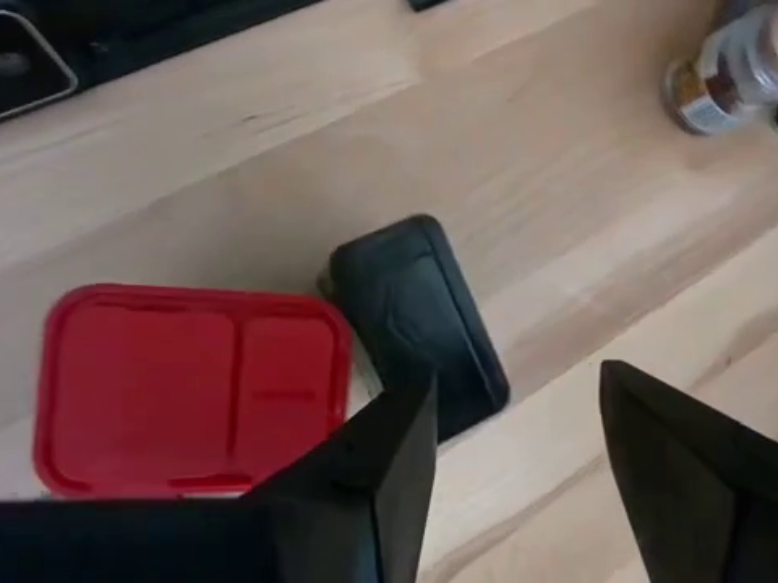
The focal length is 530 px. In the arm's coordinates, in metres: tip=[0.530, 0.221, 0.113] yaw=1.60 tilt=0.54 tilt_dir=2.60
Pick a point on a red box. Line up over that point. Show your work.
Red box: pixel (193, 391)
Where the gripper would land: (467, 371)
Error right in the image ≈ -0.064 m
Error up in the image ≈ -0.004 m
Image right, in the arm's axes = (cos(yaw), sin(yaw)) = (cos(1.60), sin(1.60)) = (-0.029, 1.000)
Image up, in the arm's axes = (-sin(yaw), cos(yaw)) = (-1.000, -0.029)
Move = error right × image right + error up × image up = -0.064 × (-0.029, 1.000) + (-0.004) × (-1.000, -0.029) = (0.006, -0.064) m
New position = tip + move = (0.530, 0.221) + (0.006, -0.064) = (0.536, 0.157) m
Distance to move = √(0.006² + (-0.064)²) = 0.064 m
Already lined up (within 0.02 m)? 0.064 ≥ 0.02, so no
